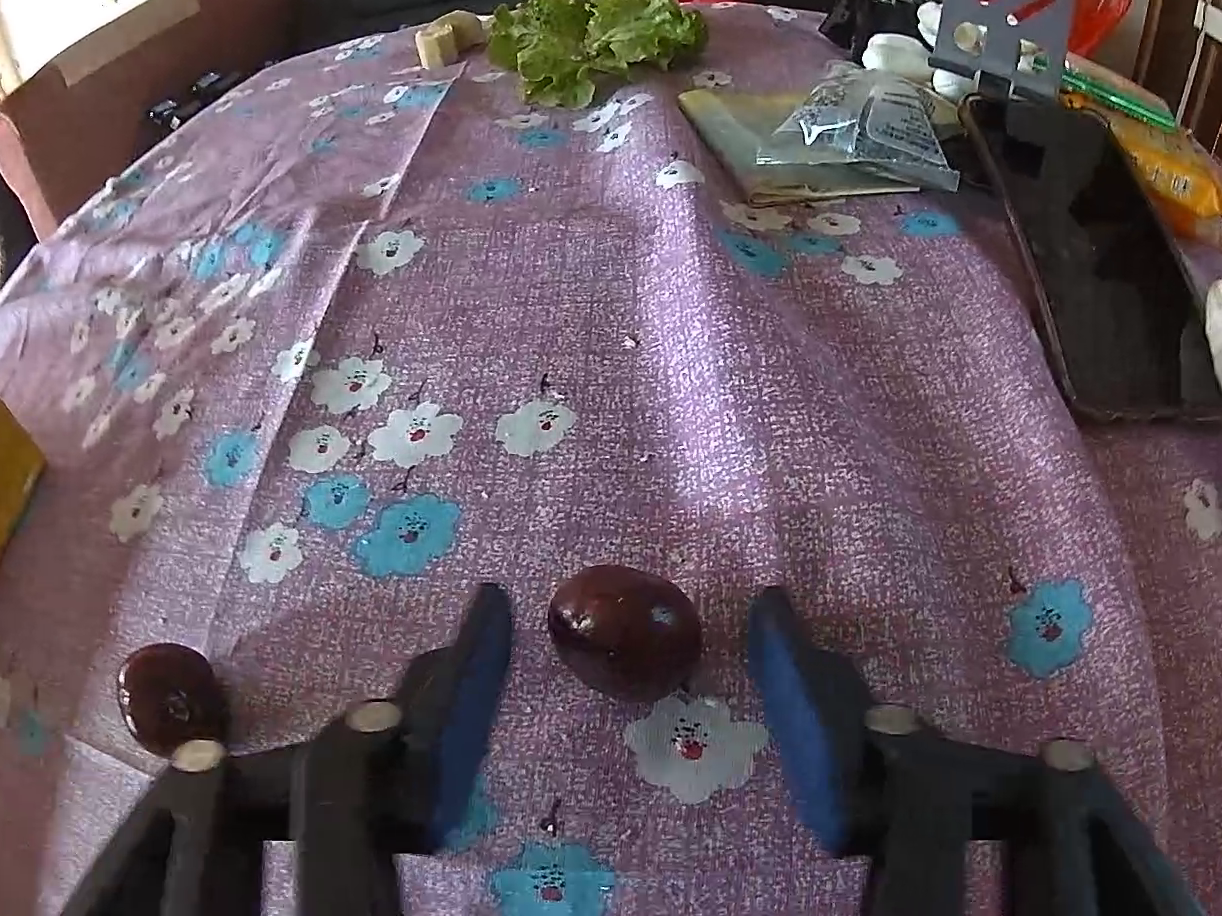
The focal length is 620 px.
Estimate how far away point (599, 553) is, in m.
0.14
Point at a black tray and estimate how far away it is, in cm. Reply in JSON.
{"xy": [1106, 271], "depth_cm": 15.5}
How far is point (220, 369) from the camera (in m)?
0.19
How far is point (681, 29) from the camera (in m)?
0.30
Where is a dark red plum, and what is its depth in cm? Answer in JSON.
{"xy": [624, 631], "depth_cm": 10.5}
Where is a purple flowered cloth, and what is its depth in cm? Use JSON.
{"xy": [637, 310], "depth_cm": 18.4}
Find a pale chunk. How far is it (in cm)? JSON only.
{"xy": [447, 41], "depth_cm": 36.5}
